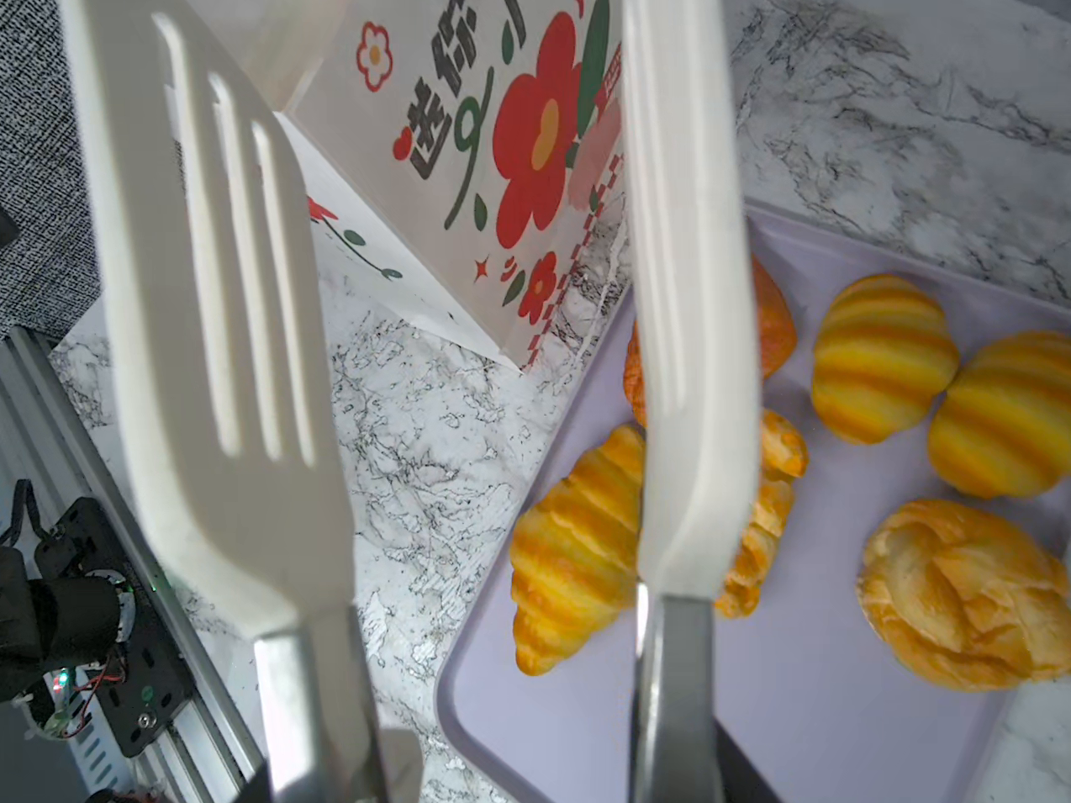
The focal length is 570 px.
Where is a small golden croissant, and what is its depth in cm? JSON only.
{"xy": [962, 590], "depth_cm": 26.9}
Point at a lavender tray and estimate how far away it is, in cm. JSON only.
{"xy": [867, 744], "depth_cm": 30.1}
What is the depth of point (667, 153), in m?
0.063
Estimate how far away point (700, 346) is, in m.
0.058
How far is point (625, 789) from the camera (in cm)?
33.1
